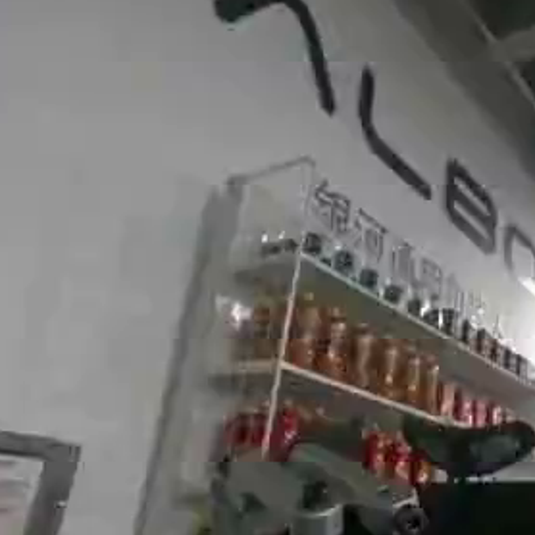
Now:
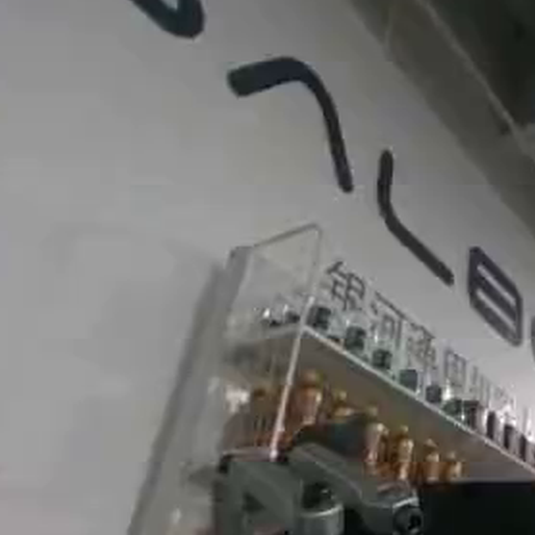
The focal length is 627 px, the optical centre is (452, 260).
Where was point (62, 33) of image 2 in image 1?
out of view
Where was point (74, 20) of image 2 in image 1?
out of view
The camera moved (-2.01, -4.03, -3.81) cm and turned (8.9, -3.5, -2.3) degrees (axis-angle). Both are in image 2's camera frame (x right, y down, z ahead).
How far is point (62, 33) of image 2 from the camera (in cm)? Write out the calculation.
Match in image 1: out of view, so can't triangulate
Depth ~ 68.0 cm
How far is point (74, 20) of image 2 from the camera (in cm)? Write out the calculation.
Match in image 1: out of view, so can't triangulate
Depth ~ 69.6 cm
